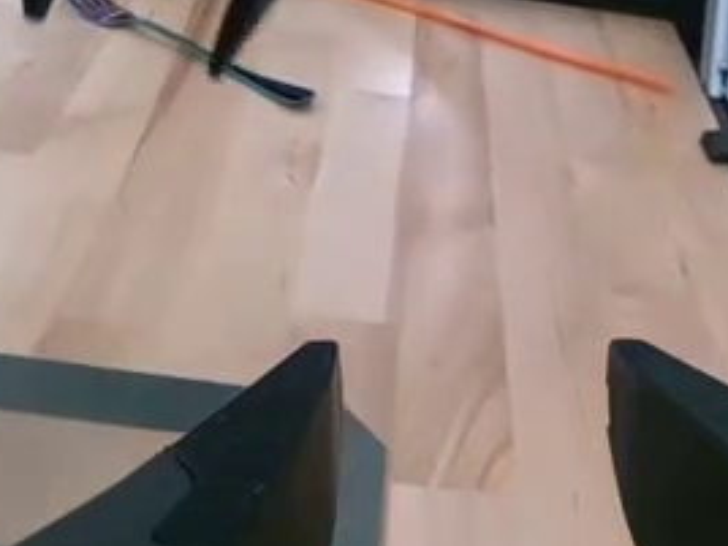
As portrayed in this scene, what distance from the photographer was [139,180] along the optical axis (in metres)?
0.44

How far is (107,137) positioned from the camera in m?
0.47

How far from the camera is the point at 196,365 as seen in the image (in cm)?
35.7

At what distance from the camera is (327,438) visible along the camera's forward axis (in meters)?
0.09

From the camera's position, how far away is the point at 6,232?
402 millimetres

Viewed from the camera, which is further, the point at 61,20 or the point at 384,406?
the point at 61,20

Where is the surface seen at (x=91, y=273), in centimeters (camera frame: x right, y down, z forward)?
(-11.9, 0.0, 38.9)

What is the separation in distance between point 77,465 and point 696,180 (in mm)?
375

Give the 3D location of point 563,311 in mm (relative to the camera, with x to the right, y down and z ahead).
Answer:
(93, 17, 408)

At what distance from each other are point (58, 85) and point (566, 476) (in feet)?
1.14

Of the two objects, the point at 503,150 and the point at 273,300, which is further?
the point at 503,150

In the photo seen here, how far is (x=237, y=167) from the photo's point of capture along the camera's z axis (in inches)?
18.17

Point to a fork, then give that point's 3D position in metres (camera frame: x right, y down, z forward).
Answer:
(112, 14), at (-0.161, -0.166, 0.564)

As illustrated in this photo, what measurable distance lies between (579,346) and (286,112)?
22.1 cm

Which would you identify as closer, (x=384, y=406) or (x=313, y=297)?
(x=384, y=406)

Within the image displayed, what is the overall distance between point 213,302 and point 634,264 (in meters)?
0.21

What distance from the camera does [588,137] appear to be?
0.53m

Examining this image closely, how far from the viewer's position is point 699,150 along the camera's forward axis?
1.764 feet
